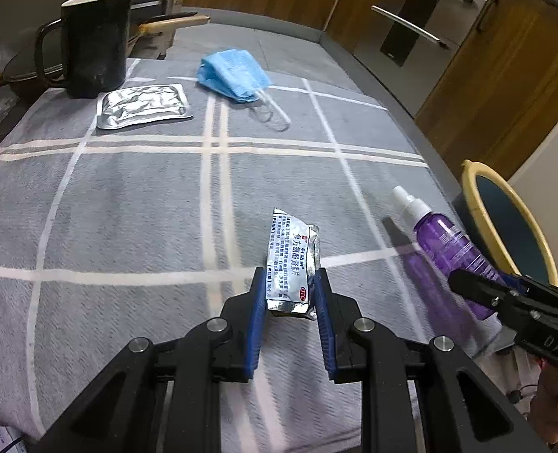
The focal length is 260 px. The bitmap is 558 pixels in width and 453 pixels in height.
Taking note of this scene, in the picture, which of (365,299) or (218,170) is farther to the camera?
(218,170)

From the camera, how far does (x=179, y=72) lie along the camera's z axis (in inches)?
10.40

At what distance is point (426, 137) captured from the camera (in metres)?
0.703

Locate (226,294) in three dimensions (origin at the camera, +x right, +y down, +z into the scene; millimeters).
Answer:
(-30, 38, 140)

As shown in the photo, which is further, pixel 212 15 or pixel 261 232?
pixel 212 15

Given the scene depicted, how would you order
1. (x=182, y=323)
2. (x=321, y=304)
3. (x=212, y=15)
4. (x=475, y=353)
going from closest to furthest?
(x=321, y=304)
(x=182, y=323)
(x=475, y=353)
(x=212, y=15)

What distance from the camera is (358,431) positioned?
112mm

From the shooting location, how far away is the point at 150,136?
19.4cm

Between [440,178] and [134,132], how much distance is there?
78.0 centimetres

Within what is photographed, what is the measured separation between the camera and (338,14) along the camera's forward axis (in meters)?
1.144

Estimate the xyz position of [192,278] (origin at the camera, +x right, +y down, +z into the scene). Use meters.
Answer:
(-0.049, 0.030, 0.139)

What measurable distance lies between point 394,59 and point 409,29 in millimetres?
154

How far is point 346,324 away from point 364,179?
186mm

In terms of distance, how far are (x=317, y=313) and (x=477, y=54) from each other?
2.742 feet

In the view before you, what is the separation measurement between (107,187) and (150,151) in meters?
0.049

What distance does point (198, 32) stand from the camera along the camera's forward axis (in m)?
1.010

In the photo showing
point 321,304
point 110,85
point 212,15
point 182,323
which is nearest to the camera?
point 321,304

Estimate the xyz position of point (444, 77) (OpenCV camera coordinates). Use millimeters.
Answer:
(517, -469, 588)

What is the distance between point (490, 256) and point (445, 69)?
708 mm

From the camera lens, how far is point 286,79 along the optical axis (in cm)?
32.7

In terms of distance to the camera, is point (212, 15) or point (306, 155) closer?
point (306, 155)

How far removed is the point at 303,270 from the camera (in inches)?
4.94

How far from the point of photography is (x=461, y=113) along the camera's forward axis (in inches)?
21.77
